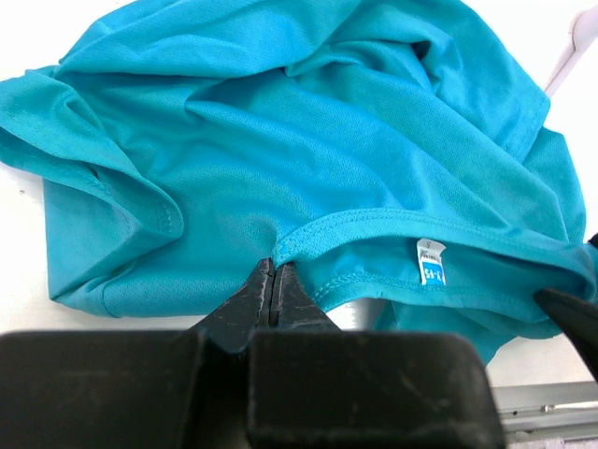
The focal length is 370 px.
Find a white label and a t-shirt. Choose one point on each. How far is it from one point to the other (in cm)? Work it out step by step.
White label: at (431, 250), depth: about 21.5 cm
T-shirt: at (206, 137), depth: about 21.7 cm
Gap across the image: about 14.8 cm
Depth gap = 21.7 - 21.5 = 0.2 cm
Total distance = sqrt(gap across the image^2 + depth gap^2) = sqrt(14.8^2 + 0.2^2) = 14.8 cm
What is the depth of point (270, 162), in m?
0.22
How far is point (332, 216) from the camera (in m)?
0.16
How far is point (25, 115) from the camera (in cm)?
18.1
